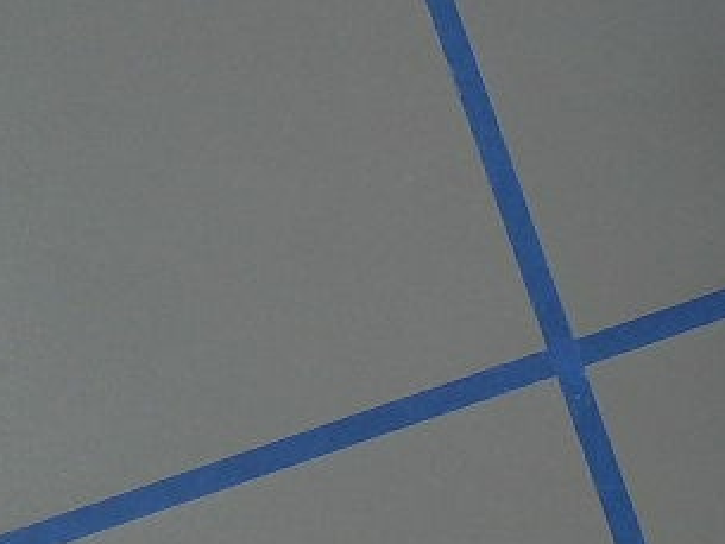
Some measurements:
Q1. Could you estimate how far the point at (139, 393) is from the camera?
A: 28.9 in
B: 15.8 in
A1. B

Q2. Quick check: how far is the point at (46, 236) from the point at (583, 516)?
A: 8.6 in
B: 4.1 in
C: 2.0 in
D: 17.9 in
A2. A

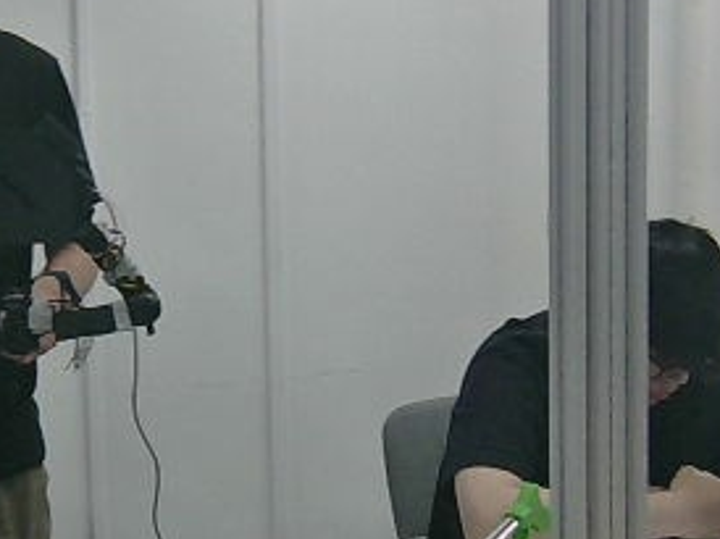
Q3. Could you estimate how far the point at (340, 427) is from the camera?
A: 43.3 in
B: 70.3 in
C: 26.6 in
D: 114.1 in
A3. D

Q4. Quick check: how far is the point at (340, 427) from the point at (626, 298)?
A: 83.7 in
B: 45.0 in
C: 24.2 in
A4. A

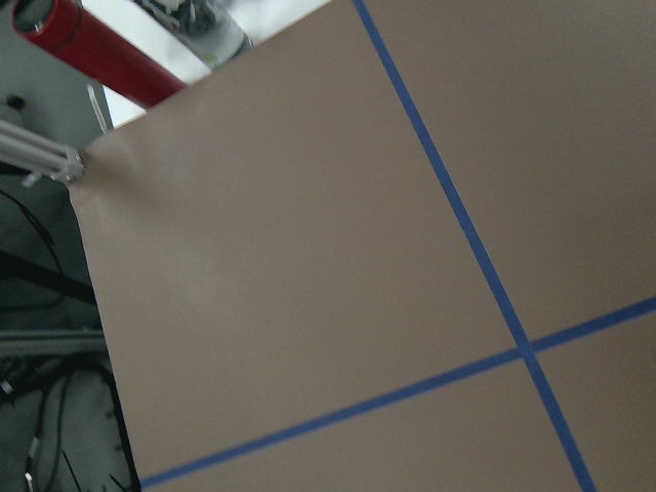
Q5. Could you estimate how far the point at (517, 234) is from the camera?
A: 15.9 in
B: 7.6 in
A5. A

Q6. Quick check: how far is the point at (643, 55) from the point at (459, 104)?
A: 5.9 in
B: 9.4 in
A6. A

